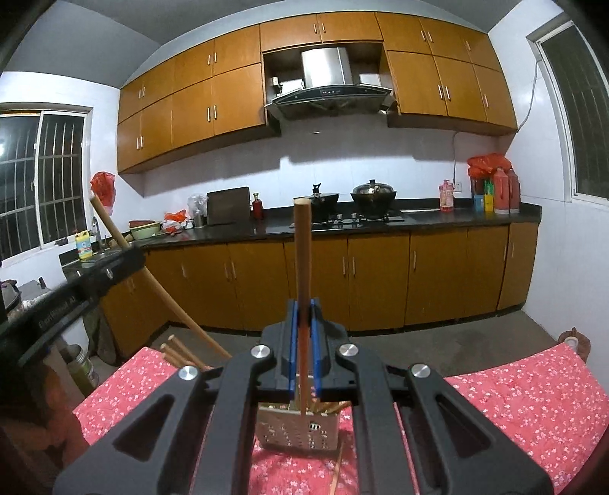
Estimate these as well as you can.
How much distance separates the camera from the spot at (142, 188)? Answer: 211.2 centimeters.
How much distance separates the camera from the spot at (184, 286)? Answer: 162.0 centimeters.
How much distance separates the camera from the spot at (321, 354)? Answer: 8.1 centimeters.
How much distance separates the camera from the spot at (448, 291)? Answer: 134.7 centimeters.
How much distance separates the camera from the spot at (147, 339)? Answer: 147.5 centimeters.
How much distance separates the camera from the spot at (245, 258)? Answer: 147.3 centimeters.
